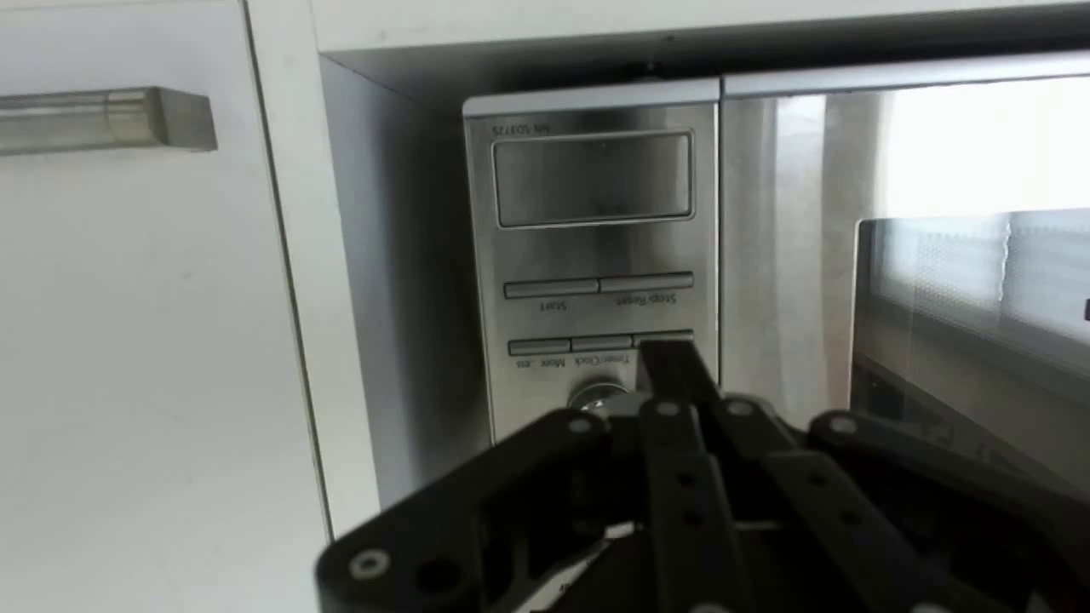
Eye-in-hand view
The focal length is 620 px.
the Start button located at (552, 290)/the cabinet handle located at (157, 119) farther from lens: the Start button
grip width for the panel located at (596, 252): 9 centimeters
